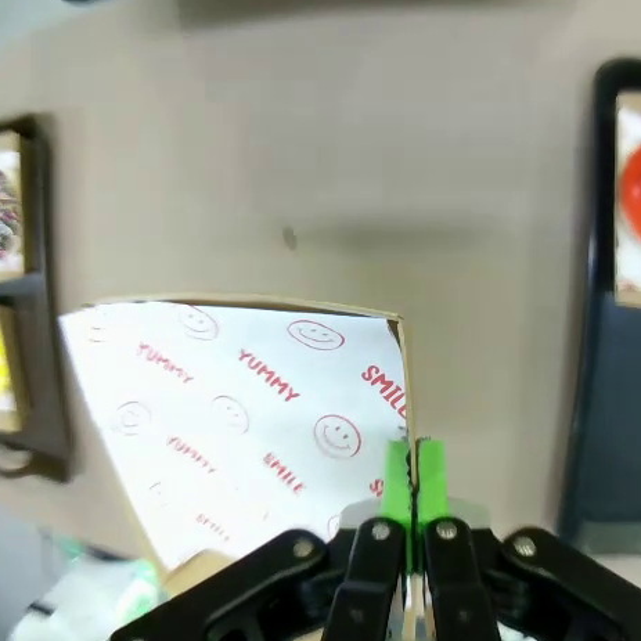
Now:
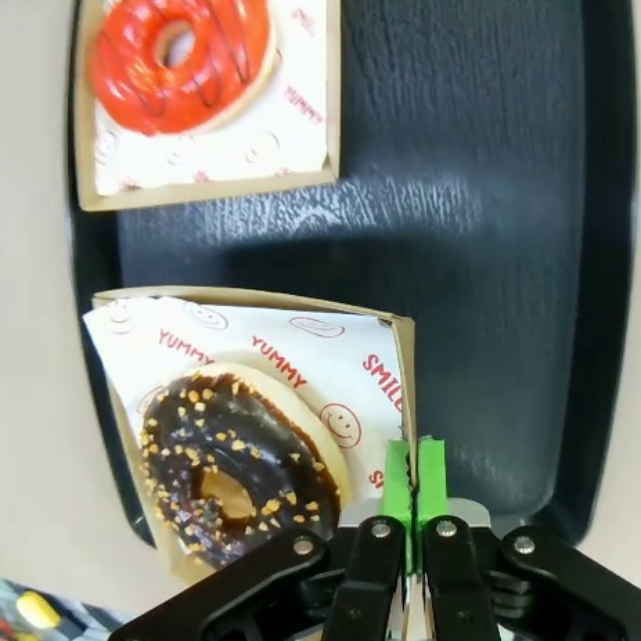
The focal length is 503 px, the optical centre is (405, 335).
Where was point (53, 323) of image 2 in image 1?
[514, 376]
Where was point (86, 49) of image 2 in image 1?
[622, 181]
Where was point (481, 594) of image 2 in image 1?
on the gripper
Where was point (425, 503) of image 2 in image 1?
on the gripper
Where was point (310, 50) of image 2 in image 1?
out of view
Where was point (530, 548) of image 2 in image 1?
on the gripper
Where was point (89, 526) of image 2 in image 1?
hidden
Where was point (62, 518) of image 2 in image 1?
hidden
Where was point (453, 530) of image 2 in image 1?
on the gripper
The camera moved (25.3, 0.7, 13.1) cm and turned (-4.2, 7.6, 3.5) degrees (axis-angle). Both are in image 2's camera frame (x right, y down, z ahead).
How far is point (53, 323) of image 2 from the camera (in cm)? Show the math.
In image 1: (514, 376)
Lens distortion: too large to triangulate
Depth ~ 26.0 cm
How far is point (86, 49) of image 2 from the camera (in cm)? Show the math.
In image 1: (622, 181)
Lens distortion: too large to triangulate
Depth ~ 18.2 cm
